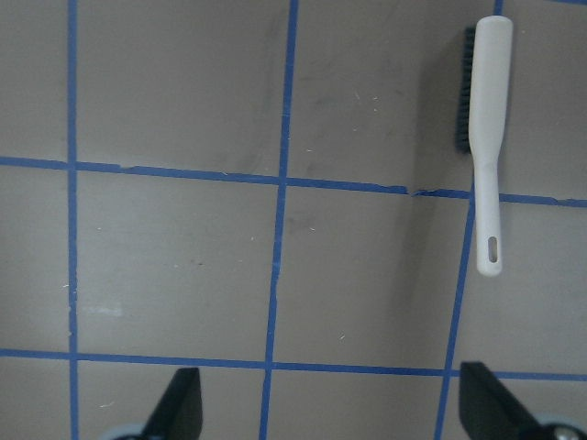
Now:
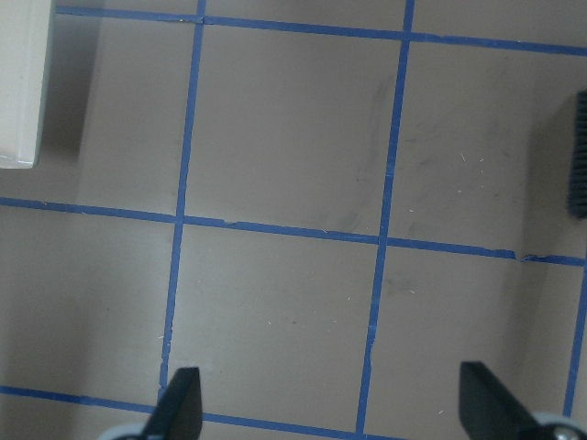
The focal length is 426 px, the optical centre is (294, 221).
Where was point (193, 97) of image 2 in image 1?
[74, 33]
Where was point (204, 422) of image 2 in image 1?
[118, 363]
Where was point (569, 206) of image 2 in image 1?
[455, 142]
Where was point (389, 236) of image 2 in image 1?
[288, 176]
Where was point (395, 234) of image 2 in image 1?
[294, 174]
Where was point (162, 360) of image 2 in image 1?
[70, 308]
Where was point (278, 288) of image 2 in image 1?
[181, 231]
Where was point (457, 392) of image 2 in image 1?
[356, 319]
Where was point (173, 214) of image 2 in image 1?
[65, 160]
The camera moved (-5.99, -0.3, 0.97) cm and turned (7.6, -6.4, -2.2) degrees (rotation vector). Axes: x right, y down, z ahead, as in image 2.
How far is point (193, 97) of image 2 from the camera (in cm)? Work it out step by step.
In image 1: (74, 33)
Lens distortion: small
Without the rotation = (74, 33) rotated by (-7.6, 6.4, 2.2) degrees = (145, 98)
Disparity in x = 145 - 193 = -48 px
Pixels from centre = 145 - 294 = -149 px
Depth = (focal length * move right - pixels from centre * move ahead) / disparity = (426 * (-5.99) - (-149) * 0.97) / (-48) = (-2551.74 - (-144.53)) / (-48) = -2407.21 / (-48) = 50.2 cm
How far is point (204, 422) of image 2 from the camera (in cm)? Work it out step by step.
In image 1: (118, 363)
Lens distortion: small
Without the rotation = (118, 363) rotated by (-7.6, 6.4, 2.2) degrees = (157, 416)
Disparity in x = 157 - 204 = -47 px
Pixels from centre = 157 - 294 = -137 px
Depth = (focal length * move right - pixels from centre * move ahead) / disparity = (426 * (-5.99) - (-137) * 0.97) / (-47) = (-2551.74 - (-132.89)) / (-47) = -2418.85 / (-47) = 51.5 cm
